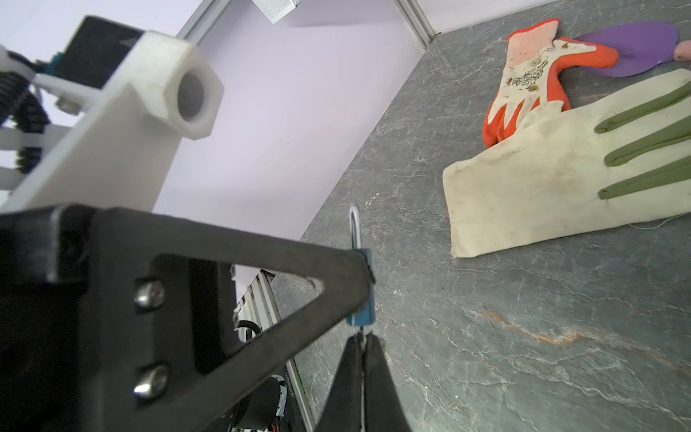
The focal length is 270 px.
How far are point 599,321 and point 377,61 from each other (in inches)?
25.35

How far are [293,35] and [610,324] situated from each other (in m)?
0.66

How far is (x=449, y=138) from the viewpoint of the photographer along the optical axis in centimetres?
43.4

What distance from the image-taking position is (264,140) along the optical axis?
59.8cm

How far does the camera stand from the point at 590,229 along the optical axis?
236 millimetres

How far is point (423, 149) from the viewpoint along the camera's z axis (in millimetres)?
469

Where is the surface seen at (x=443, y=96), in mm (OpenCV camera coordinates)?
(193, -220, 497)

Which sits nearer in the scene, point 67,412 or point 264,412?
point 67,412

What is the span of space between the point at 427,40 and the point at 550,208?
591 mm

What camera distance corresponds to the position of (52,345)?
0.239 feet

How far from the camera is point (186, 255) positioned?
83 millimetres

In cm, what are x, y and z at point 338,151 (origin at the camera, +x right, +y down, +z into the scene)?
(-1.4, -15.5, 67.5)

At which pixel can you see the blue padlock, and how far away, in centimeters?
(362, 317), 9.4 centimeters

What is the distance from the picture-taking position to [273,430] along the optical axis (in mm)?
399

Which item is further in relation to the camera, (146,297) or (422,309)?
(422,309)

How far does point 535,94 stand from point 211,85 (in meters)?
0.38

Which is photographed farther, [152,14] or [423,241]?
[152,14]

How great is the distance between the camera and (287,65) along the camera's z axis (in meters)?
0.57
